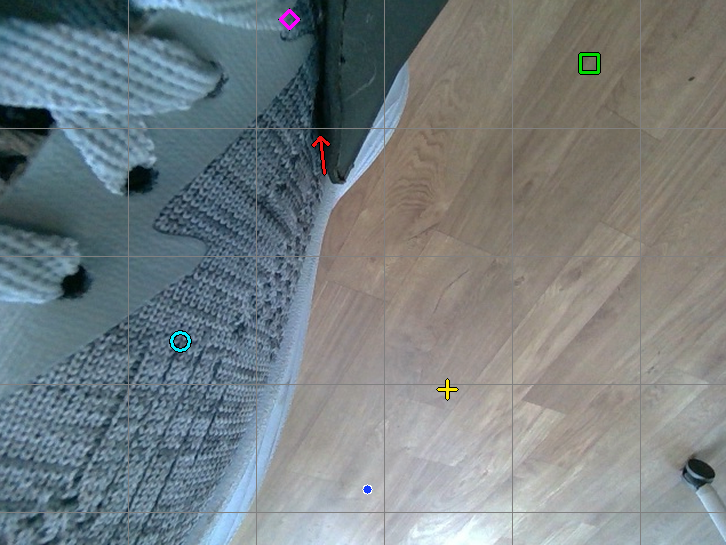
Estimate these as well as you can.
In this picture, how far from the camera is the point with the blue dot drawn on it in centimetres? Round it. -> About 93 cm.
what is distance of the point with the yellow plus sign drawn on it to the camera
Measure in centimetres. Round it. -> About 81 cm.
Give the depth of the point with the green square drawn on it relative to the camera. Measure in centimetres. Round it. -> About 55 cm.
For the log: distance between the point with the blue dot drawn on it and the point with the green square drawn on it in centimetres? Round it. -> About 84 cm.
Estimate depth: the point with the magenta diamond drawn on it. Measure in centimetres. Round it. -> About 6 cm.
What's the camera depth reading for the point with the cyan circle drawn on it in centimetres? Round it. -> About 7 cm.
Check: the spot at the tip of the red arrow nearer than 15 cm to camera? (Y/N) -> Y.
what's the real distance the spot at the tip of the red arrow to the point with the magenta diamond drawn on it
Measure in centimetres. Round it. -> About 2 cm.
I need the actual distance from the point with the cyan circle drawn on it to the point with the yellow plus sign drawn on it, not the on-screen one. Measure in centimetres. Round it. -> About 78 cm.
